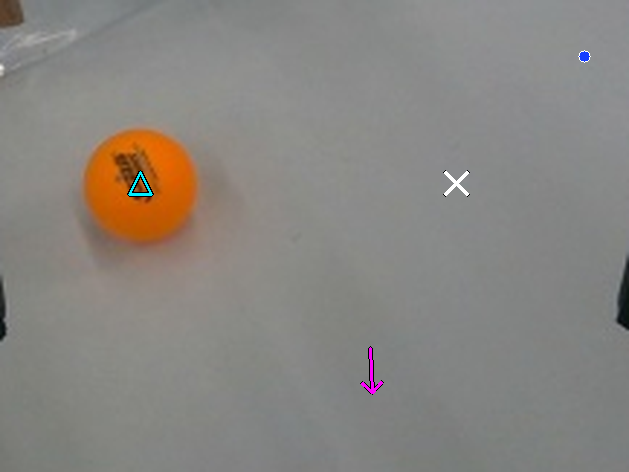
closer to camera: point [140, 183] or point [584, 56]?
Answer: point [140, 183]
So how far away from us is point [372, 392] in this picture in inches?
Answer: around 8.4 inches
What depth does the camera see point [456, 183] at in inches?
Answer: around 10.1 inches
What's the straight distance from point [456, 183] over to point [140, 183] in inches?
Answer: around 5.0 inches
